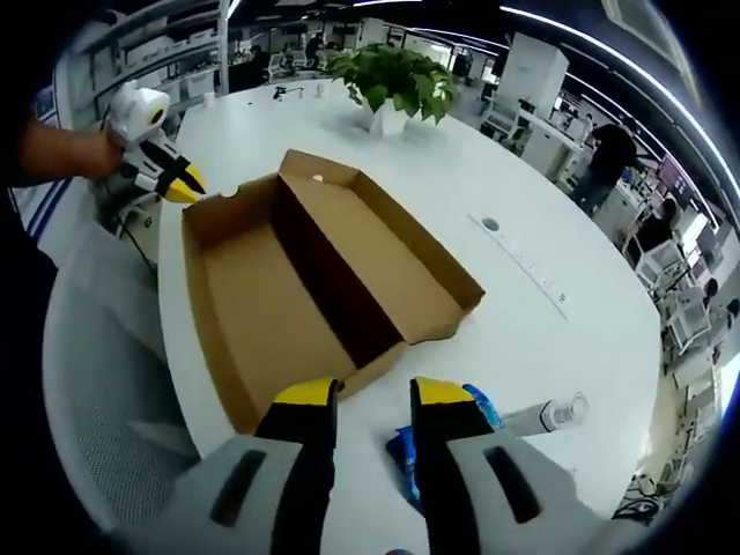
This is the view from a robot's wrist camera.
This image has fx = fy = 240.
Identify the one closer to the camera: the surface at (253, 402) or the surface at (501, 331).
Answer:
the surface at (253, 402)
Is the surface at (445, 438) more than 0.033 metres from where the picture was taken? Return a boolean.
Answer:
true
Check which of the surface at (498, 367) and the surface at (448, 119) is farther from the camera.
Answer:
the surface at (448, 119)
What's farther from the viewpoint: the surface at (468, 285) or the surface at (193, 261)?
Answer:
the surface at (468, 285)
Tell me how far it is between the surface at (448, 119) and the surface at (501, 331).
Answer:
~1.018 metres
In three-dimensional space, how far apart are the surface at (468, 285) and the surface at (253, 402)?
Answer:
~0.300 metres
